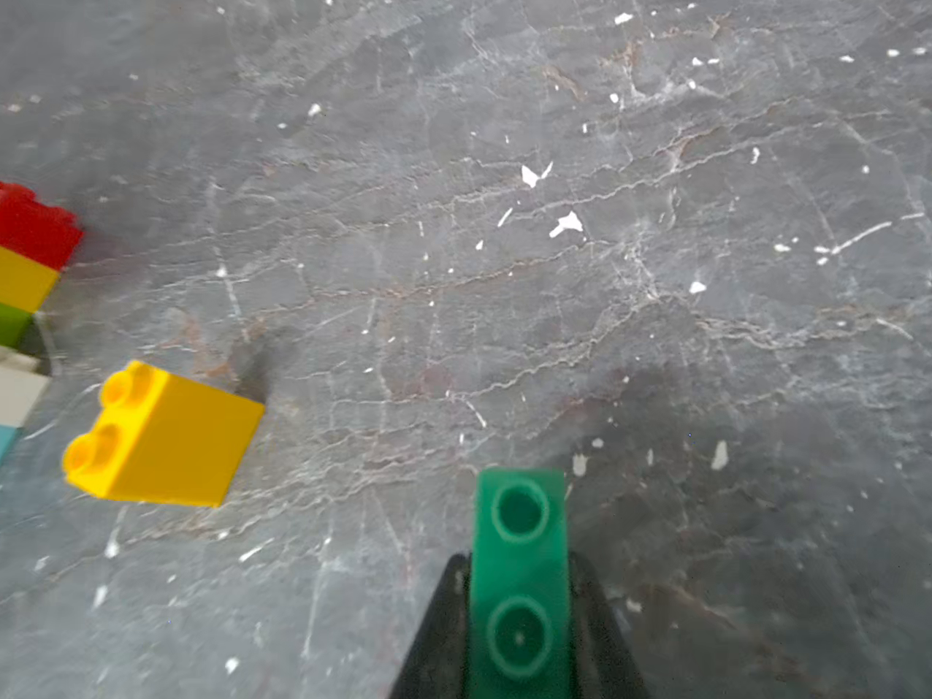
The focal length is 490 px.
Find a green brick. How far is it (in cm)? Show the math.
Position in the image: (520, 590)
Opposite edges: (470, 587), (569, 588)
Span in pixels = √((569 − 470)² + (588 − 587)²) = 99 px
Real span ≈ 1.4 cm
Depth = focal length × real span / span in pixels = 490 × 1.4 / 99 = 6.9 cm
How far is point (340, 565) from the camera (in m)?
0.139
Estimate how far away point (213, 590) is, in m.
0.145
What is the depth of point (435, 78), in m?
0.207
